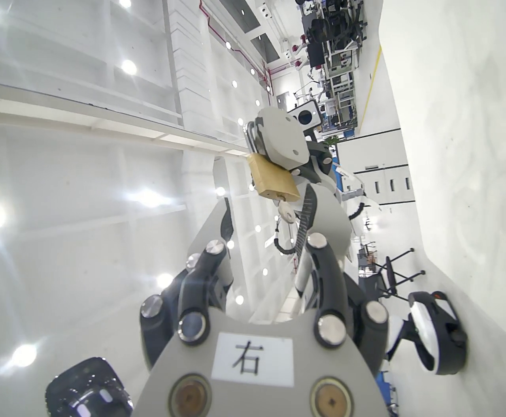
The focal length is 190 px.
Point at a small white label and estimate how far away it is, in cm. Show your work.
Position in the image: (243, 358)
Endpoints: (214, 356), (293, 363)
Apparent size = sqrt((293 - 214)**2 + (363 - 356)**2) = 79 px
True size ~ 2.5 cm
Distance from the camera = focal length * true size / apparent size = 190 * 2.5 / 79 = 6.0 cm
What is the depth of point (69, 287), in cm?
211.1
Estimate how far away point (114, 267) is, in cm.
268.8
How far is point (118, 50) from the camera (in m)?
3.001
